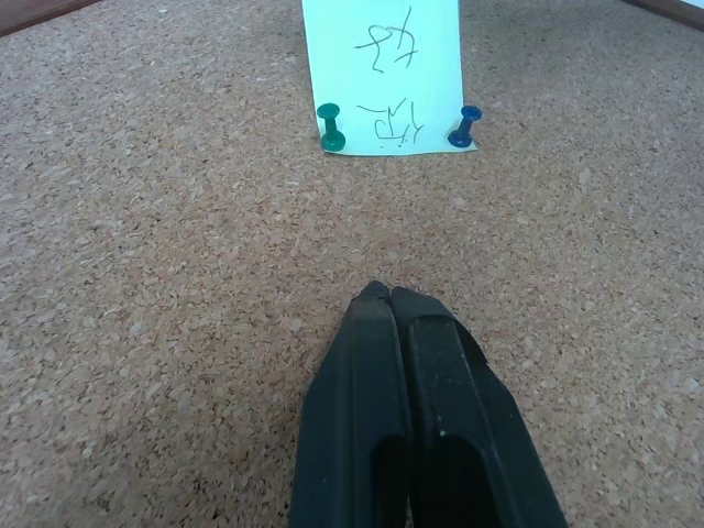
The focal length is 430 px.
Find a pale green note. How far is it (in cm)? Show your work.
Position in the image: (385, 61)
Endpoints: (313, 84), (460, 66)
Apparent size = √((460 − 313)² + (84 − 66)²) = 148 px
True size ≈ 5.1 cm
Distance = focal length × true size ÷ apparent size = 430 × 5.1 ÷ 148 = 14.8 cm
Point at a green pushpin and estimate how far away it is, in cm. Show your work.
Position in the image: (333, 138)
Endpoints: (328, 103), (333, 151)
Apparent size = √((333 − 328)² + (151 − 103)²) = 48 px
True size ≈ 1.5 cm
Distance = focal length × true size ÷ apparent size = 430 × 1.5 ÷ 48 = 13.4 cm
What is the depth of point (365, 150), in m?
0.14
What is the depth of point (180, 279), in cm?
10.6
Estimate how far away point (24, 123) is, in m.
0.13
